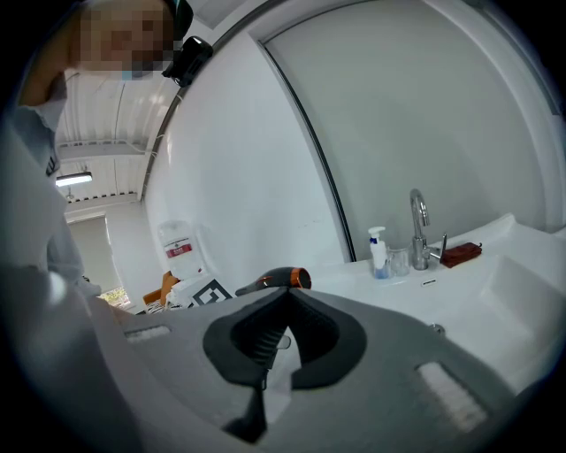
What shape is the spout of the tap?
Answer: A curved gooseneck arch
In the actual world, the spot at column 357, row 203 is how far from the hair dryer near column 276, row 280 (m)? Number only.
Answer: 0.521
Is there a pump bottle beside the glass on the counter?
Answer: Yes, a pump bottle stands next to the glass.
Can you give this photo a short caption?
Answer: Gripper's view of a white washbasin area
